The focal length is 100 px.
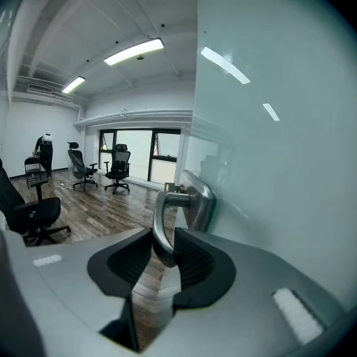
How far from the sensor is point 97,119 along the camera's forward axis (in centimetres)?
240.7

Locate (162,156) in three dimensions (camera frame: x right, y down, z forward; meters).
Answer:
(-0.472, -0.624, 3.004)

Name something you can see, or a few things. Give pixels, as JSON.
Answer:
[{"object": "door handle", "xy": [159, 221]}]

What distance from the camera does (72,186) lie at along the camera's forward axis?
6.170 ft

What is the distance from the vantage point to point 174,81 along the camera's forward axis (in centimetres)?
214.0

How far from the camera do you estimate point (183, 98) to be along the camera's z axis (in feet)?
7.273

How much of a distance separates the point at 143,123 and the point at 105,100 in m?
1.892

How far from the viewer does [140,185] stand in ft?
9.926

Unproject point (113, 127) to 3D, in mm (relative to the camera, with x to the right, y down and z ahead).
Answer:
(-2154, -1745, 2902)

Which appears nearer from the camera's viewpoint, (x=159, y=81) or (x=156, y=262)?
(x=156, y=262)

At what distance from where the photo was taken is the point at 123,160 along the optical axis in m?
2.478

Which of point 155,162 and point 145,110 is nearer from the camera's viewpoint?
point 145,110

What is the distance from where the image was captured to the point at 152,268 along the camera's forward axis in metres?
0.875

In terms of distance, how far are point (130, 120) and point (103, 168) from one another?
2274 millimetres

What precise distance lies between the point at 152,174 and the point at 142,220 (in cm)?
185.1

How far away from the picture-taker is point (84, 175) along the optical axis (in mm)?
1870

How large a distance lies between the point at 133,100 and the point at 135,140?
1232 millimetres

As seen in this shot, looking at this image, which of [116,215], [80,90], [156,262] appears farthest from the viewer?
[80,90]
